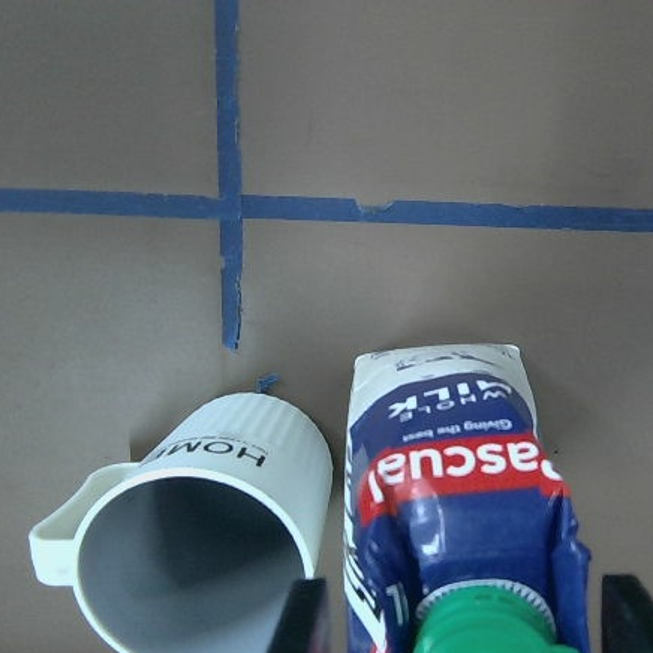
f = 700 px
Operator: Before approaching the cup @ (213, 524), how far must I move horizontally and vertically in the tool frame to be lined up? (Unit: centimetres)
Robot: Shift 10.7 cm left and 4.0 cm down.
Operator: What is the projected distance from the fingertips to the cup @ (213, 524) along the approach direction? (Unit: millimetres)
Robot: 168 mm.
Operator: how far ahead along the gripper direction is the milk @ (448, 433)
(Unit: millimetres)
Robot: Approximately 13 mm.
